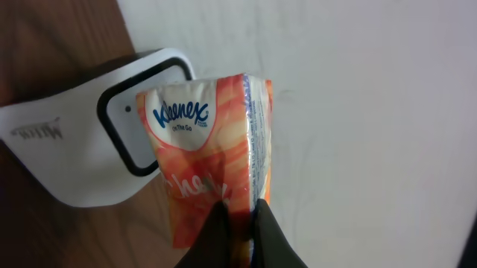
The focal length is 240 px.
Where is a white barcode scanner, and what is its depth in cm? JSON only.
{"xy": [82, 161], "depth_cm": 15.6}
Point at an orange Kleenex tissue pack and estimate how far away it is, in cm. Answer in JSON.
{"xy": [216, 141], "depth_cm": 8.3}
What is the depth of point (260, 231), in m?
0.072
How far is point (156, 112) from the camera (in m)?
0.087
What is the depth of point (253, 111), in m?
0.083
